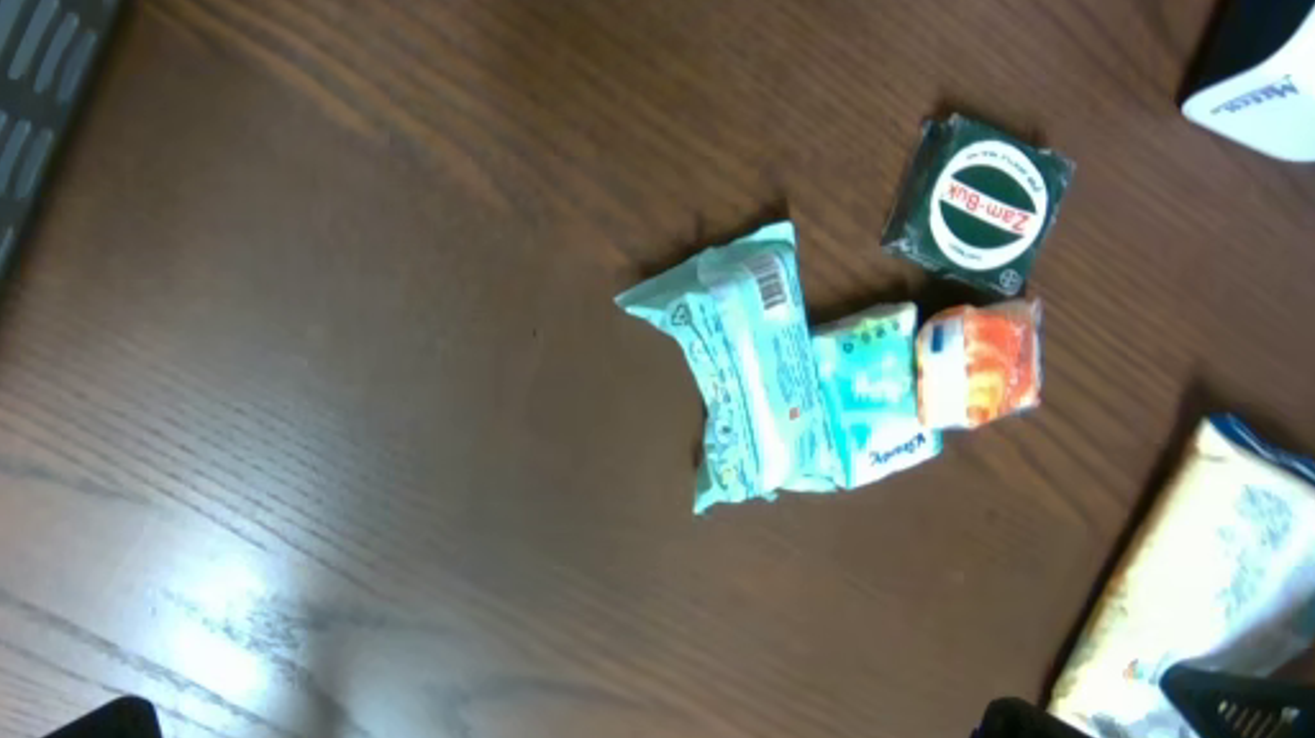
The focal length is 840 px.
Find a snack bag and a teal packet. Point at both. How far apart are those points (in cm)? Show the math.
Snack bag: at (977, 342), depth ≈ 35.3 cm
Teal packet: at (721, 301), depth ≈ 34.7 cm
Gap across the image ≈ 11.2 cm
Depth gap = 35.3 − 34.7 = 0.6 cm
Straight-line distance = √(gap across the image² + depth gap²) = √(11.2² + 0.6²) = 11.2 cm
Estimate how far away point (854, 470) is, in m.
0.380
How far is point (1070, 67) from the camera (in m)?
0.388
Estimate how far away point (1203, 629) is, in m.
0.444
